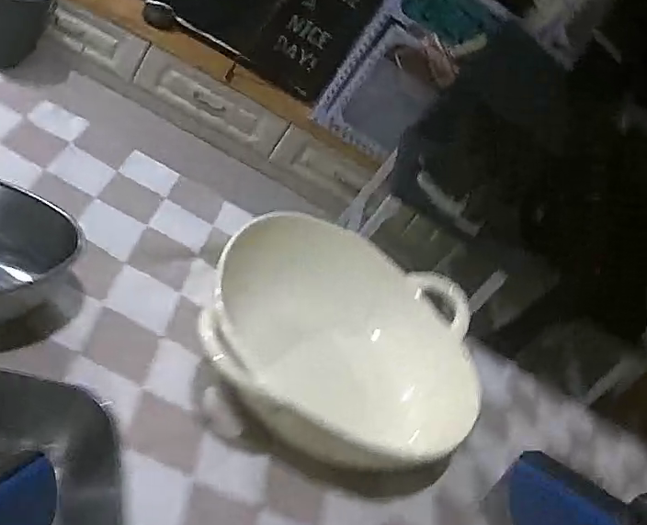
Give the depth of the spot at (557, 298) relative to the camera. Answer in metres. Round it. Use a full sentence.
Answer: The spot at (557, 298) appears at a camera distance of 1.7 m.
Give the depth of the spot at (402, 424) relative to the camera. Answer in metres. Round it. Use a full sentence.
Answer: The spot at (402, 424) appears at a camera distance of 0.4 m.
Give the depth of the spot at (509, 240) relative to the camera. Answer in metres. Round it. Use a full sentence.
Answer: The spot at (509, 240) appears at a camera distance of 1.7 m.
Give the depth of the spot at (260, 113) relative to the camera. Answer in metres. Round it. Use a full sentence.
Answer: The spot at (260, 113) appears at a camera distance of 2.0 m.
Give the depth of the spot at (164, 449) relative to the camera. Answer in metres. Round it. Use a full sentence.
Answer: The spot at (164, 449) appears at a camera distance of 0.3 m.
